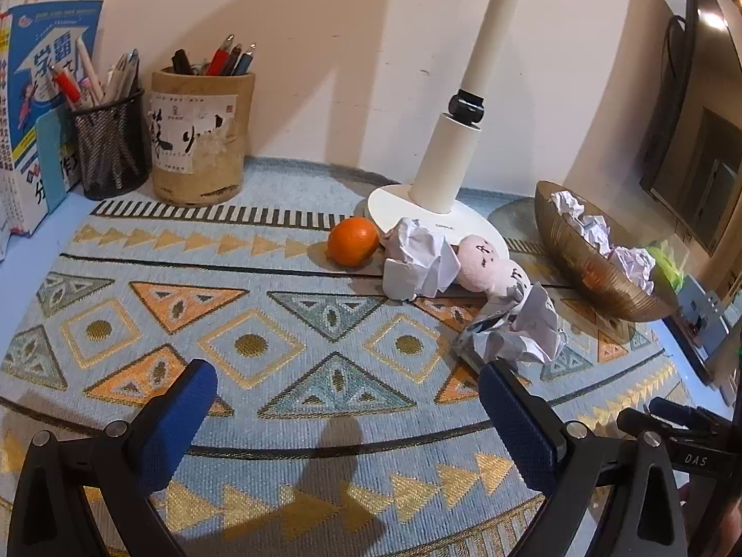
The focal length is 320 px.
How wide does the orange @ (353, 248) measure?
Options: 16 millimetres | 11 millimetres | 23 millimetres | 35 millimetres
35 millimetres
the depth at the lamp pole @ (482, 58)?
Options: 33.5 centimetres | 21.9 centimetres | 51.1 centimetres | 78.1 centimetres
21.9 centimetres
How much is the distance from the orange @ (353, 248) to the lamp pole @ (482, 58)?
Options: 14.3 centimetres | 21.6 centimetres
21.6 centimetres
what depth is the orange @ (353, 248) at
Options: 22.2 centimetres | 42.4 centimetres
22.2 centimetres
